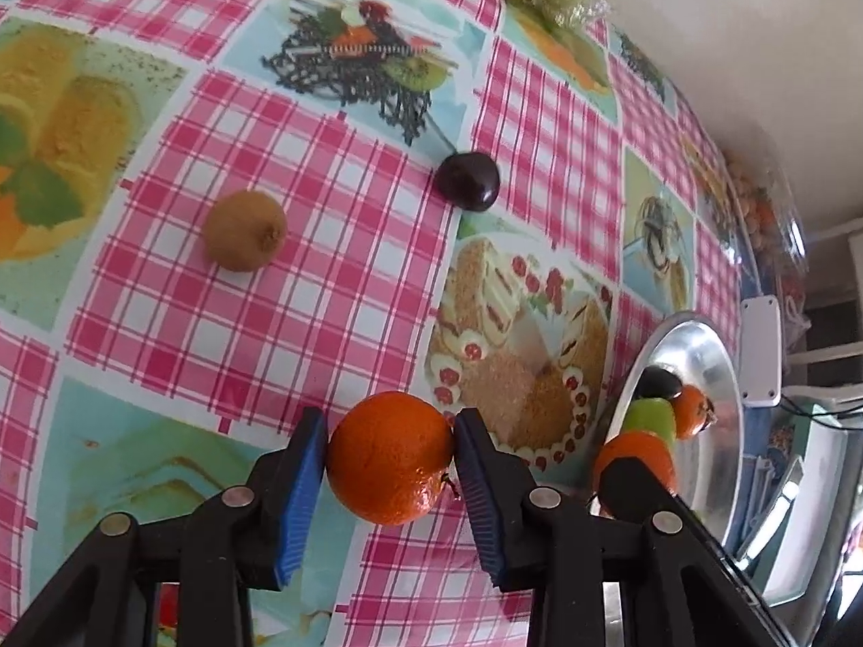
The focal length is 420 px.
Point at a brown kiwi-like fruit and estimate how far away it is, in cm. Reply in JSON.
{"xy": [244, 230], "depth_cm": 11.7}
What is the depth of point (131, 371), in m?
0.113
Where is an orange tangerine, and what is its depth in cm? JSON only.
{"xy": [389, 469], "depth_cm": 10.2}
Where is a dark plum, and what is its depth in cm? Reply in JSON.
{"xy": [467, 181], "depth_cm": 16.2}
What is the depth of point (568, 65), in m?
0.242
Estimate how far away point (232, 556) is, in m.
0.059
